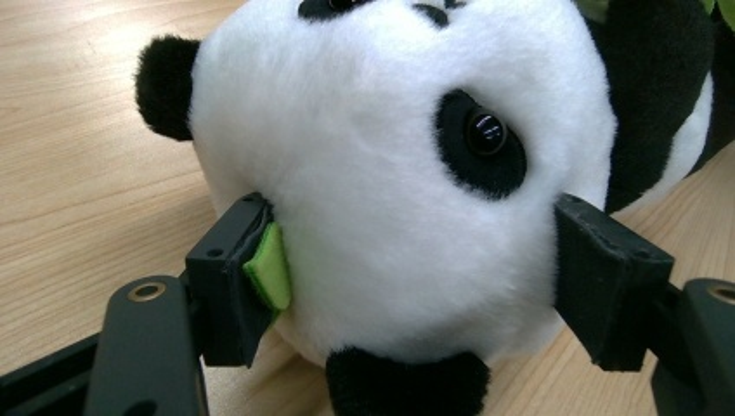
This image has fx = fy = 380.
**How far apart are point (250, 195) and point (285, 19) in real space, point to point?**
4.2 cm

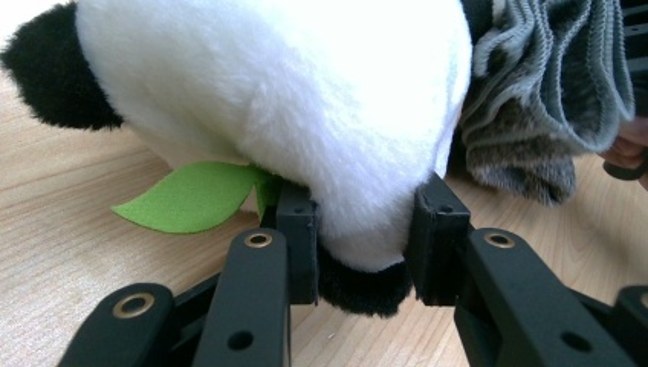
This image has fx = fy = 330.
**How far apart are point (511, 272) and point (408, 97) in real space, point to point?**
5.2 cm

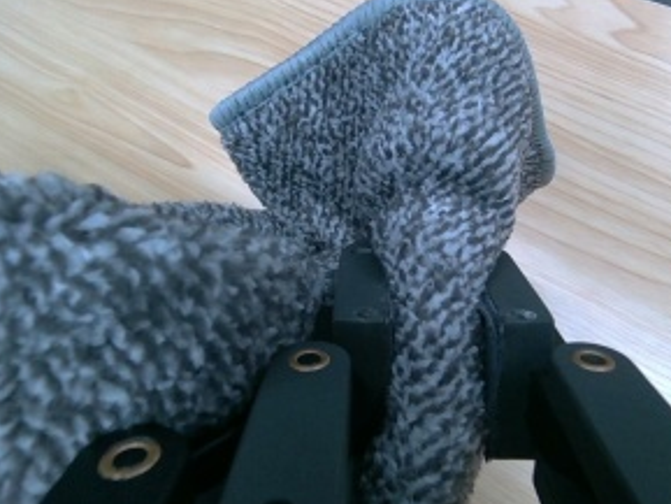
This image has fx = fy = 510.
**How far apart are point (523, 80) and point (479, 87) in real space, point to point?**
1.0 cm

